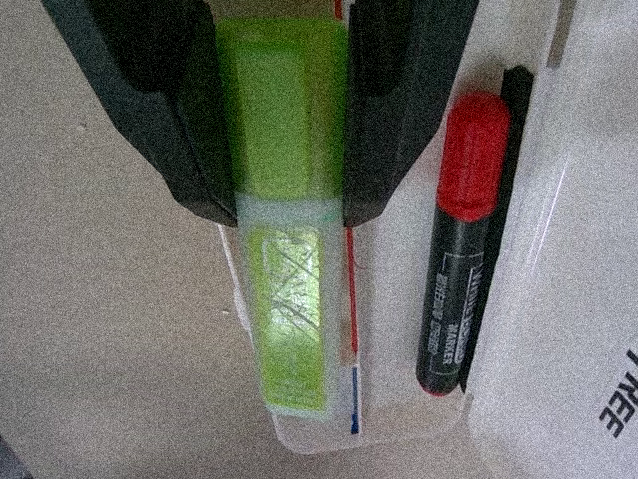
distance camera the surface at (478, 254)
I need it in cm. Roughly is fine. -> Maybe 13 cm.
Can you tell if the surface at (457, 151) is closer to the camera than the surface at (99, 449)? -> Yes
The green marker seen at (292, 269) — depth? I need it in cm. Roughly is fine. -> Depth: 10 cm.
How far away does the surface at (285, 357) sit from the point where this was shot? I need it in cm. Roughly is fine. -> Close to 12 cm.
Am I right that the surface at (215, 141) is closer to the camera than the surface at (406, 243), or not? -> Yes
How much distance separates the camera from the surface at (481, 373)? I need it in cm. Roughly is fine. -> 16 cm or so.
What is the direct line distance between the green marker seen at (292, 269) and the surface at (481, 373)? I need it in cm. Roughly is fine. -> Roughly 10 cm in a straight line.
